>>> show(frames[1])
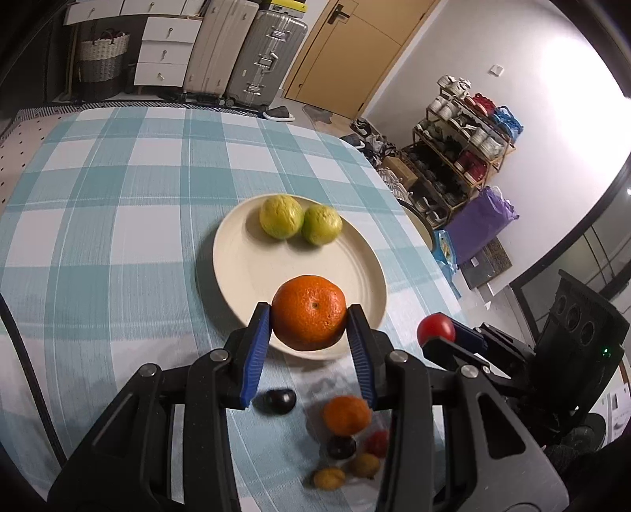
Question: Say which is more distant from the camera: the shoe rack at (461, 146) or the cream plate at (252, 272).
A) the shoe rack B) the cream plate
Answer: A)

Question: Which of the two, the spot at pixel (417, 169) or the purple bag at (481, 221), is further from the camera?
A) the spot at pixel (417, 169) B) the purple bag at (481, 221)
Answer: A)

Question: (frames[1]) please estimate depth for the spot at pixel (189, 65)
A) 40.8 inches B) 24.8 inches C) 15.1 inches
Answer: A)

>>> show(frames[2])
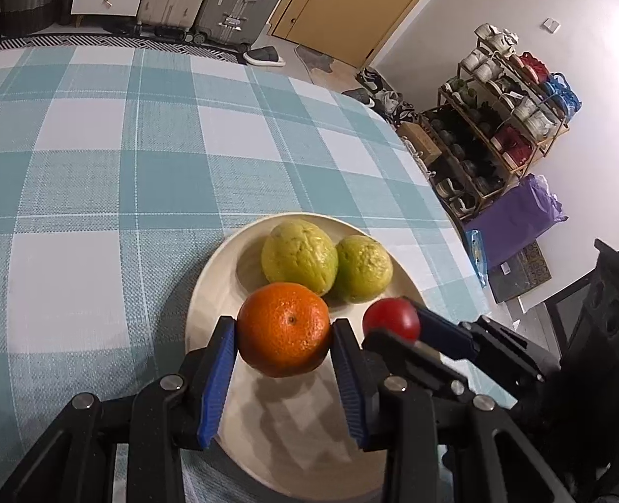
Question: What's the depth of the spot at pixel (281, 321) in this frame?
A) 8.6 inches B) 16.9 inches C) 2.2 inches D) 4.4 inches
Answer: D)

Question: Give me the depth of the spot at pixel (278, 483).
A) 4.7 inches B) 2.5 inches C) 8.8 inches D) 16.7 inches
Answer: A)

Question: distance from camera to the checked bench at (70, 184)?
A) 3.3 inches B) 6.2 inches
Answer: B)

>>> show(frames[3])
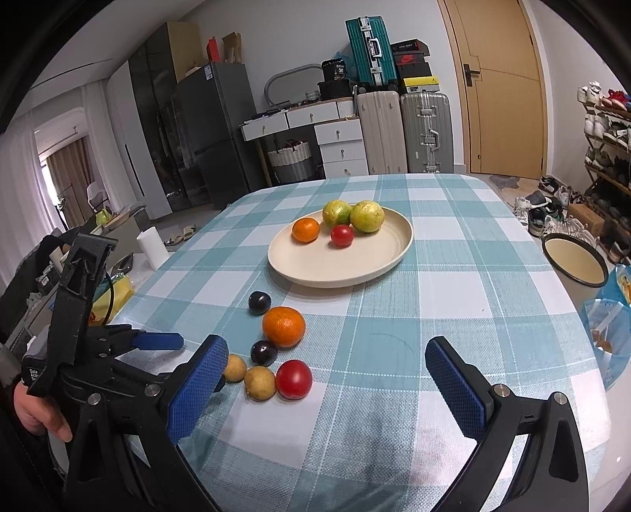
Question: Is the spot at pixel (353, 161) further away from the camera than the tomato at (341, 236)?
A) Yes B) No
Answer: A)

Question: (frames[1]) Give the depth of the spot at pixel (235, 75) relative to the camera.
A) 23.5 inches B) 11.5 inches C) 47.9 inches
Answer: C)

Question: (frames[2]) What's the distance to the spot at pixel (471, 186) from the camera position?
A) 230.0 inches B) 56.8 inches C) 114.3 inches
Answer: B)

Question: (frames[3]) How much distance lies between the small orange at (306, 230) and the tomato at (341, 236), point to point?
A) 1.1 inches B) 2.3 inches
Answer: B)

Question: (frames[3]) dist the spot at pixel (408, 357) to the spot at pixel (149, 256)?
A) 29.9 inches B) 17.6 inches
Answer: A)

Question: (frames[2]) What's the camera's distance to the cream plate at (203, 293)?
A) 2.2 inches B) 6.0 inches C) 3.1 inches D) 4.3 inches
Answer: B)

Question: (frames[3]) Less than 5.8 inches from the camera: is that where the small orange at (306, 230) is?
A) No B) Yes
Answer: A)

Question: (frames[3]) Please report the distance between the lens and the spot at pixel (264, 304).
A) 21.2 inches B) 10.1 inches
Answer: B)

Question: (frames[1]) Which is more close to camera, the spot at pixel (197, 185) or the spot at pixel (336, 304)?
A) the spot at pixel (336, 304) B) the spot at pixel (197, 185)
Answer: A)

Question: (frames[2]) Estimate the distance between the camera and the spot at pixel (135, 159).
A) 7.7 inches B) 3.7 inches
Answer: A)

